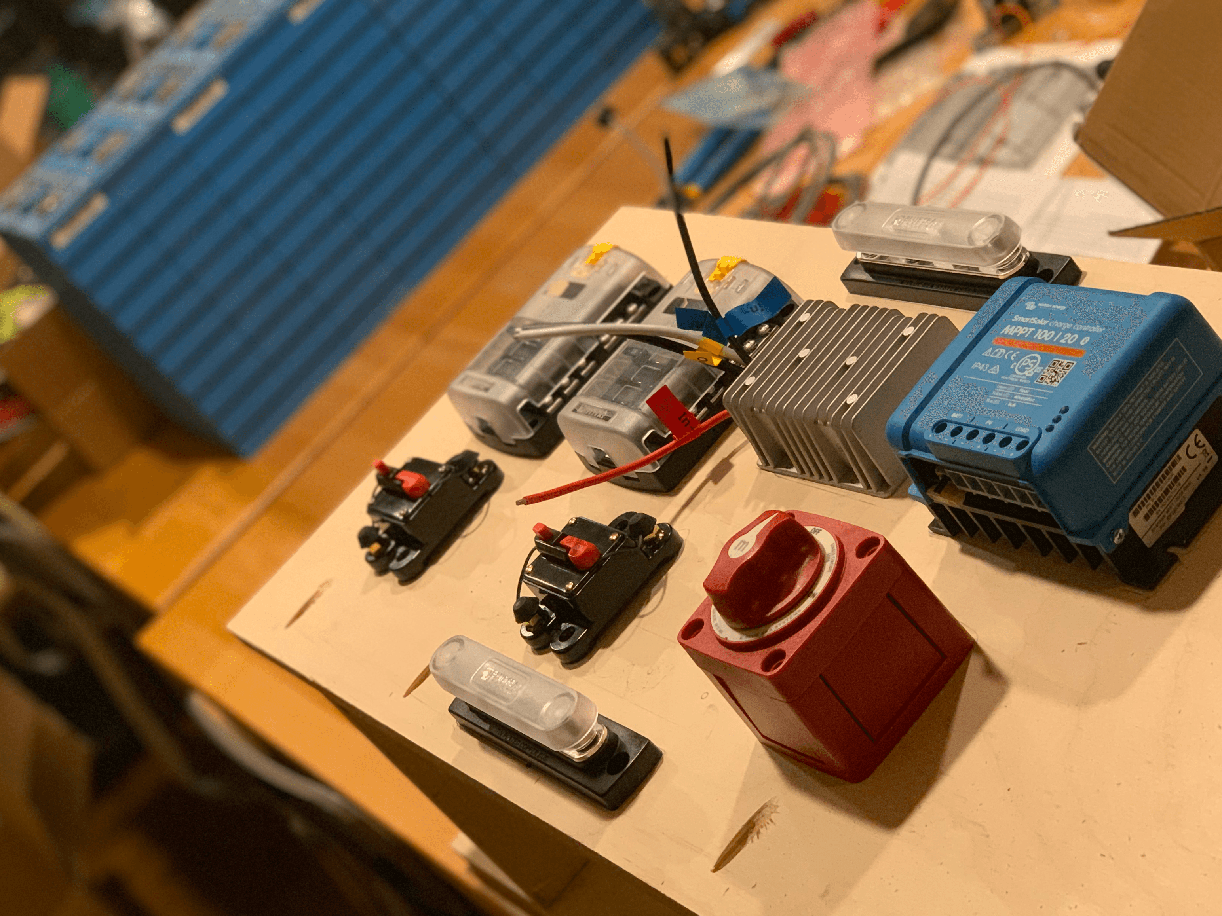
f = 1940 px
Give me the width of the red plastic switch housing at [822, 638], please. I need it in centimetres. About 6.8 cm.
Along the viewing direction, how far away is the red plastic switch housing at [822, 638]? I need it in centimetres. It's about 56.7 cm away.
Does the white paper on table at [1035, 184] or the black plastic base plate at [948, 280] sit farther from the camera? The white paper on table is the farther one.
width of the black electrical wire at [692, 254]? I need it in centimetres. I'd estimate 0.3 cm.
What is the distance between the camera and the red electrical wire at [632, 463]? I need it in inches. It's 27.8 in away.
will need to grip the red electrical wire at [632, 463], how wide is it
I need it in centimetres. About 0.3 cm, judging by the image.
